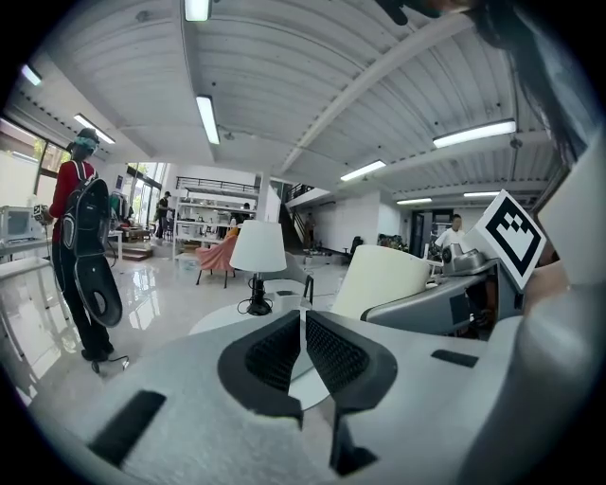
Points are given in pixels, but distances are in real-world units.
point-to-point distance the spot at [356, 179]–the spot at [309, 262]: 2.92 m
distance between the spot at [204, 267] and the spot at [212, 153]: 2.73 m
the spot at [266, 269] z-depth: 0.45 m
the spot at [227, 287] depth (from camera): 2.14 m
